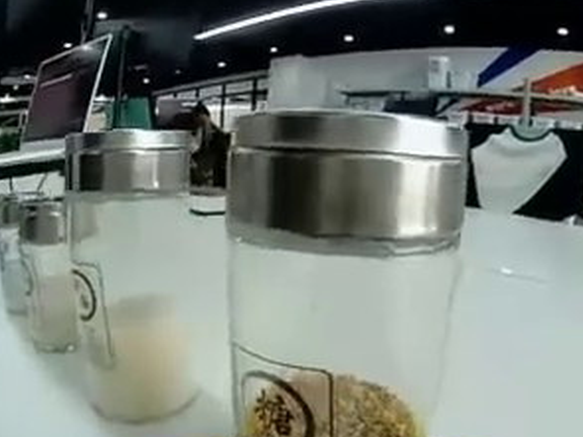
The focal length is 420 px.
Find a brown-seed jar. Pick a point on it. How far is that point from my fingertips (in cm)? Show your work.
Where the fingertips would meet: at (364, 428), depth ~ 12.8 cm
Brown-seed jar: at (336, 339), depth ~ 8.3 cm
Forward = object depth - fingertip depth = 8.3 - 12.8 = -4.5 cm
Right of the fingertips ~ -1.0 cm
Down from the fingertips ~ -3.9 cm
Distance = sqrt(forward**2 + right**2 + down**2) = sqrt((-4.5)**2 + (-1.0)**2 + (-3.9)**2) = 6.0 cm
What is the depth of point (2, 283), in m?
0.248
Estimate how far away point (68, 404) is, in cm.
16.5
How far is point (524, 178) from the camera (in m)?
1.053
